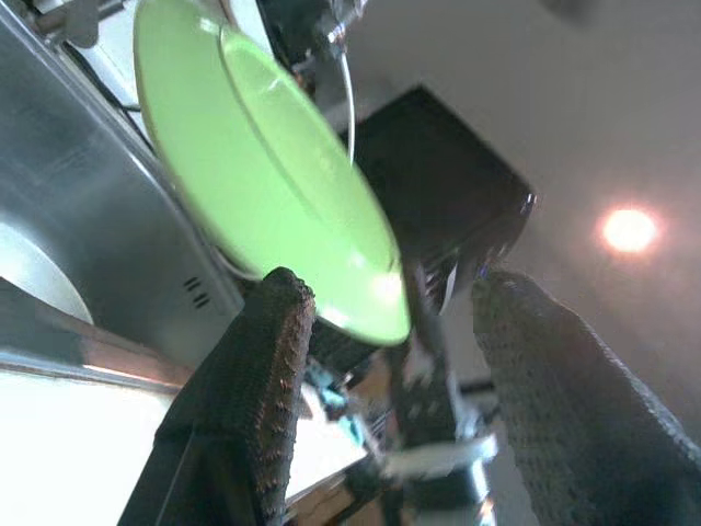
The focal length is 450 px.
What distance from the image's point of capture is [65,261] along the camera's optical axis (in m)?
0.521

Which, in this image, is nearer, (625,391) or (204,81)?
(625,391)

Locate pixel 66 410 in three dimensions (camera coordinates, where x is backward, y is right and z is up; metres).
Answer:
(-0.167, -0.110, -0.053)

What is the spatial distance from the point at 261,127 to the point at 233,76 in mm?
32

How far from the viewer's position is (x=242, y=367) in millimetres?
68

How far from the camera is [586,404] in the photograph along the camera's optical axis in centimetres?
6.2

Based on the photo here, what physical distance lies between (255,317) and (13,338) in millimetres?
123

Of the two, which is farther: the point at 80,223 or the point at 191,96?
the point at 80,223

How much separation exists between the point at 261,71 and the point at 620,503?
29.6 centimetres

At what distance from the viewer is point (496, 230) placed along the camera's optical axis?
0.861 m

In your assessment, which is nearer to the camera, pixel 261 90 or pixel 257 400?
pixel 257 400

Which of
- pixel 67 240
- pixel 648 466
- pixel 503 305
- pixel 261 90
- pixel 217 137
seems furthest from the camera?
pixel 67 240

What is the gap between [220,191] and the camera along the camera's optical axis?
0.177 meters

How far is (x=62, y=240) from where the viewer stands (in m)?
0.520

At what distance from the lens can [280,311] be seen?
0.082 m

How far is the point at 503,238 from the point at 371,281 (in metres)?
0.713

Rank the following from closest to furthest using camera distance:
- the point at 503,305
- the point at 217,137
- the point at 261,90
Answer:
the point at 503,305
the point at 217,137
the point at 261,90

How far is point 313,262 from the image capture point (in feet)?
0.676

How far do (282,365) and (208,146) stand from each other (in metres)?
0.140

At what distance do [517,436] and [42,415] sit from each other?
15.9 cm

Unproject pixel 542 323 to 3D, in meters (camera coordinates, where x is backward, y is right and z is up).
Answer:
(-0.077, 0.033, -0.009)

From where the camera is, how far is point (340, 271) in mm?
223

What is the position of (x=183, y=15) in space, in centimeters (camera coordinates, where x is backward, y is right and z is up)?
(-22.3, -8.8, 13.1)
